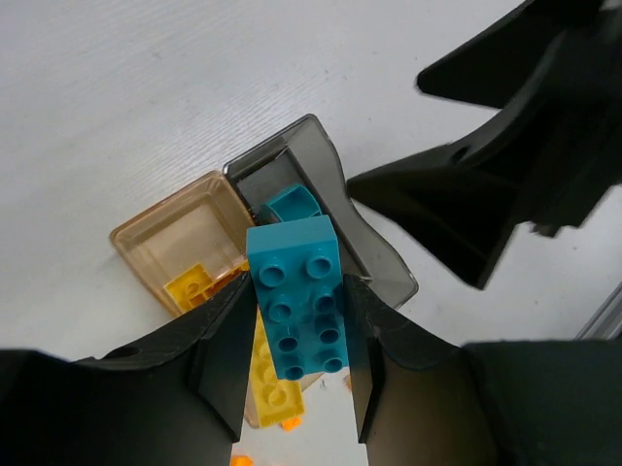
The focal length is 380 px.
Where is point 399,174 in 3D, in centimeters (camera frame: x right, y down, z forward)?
(3.5, -2.6, 15.6)

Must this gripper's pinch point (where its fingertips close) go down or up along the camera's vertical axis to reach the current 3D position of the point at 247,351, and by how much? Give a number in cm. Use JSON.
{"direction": "down", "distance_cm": 2.2}

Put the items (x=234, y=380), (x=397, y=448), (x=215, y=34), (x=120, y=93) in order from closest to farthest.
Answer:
(x=397, y=448) → (x=234, y=380) → (x=120, y=93) → (x=215, y=34)

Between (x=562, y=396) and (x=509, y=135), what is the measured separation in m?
0.099

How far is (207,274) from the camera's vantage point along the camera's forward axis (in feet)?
0.921

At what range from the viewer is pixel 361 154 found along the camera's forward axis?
1.170ft

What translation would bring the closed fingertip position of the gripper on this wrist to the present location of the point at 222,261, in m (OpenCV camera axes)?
(-0.069, 0.003, 0.161)

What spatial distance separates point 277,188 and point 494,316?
270mm

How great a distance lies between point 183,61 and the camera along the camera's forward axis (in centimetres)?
30.3

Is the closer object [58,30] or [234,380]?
[234,380]

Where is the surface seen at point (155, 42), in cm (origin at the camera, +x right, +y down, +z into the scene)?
(-12.5, -15.4, 29.6)

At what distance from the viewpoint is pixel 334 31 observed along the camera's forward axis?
350 mm

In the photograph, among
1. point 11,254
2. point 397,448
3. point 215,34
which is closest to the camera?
point 397,448

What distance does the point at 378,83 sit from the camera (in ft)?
1.197

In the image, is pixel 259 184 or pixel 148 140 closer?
pixel 148 140

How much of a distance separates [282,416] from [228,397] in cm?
16.7

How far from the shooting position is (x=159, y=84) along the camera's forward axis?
0.296 m

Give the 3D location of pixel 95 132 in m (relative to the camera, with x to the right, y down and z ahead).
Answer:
(-0.162, -0.079, 0.280)

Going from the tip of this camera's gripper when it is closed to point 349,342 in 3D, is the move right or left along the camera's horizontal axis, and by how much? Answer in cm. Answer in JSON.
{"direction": "right", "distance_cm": 1.8}

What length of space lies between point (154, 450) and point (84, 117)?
0.287 metres

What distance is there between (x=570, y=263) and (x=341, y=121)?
32.6 cm

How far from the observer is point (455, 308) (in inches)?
15.35

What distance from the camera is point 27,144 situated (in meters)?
0.265

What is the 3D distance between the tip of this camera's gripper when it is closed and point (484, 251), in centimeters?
7.6

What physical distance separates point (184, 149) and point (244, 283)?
21.1cm

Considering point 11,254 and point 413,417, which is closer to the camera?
point 413,417

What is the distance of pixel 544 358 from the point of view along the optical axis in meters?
0.033
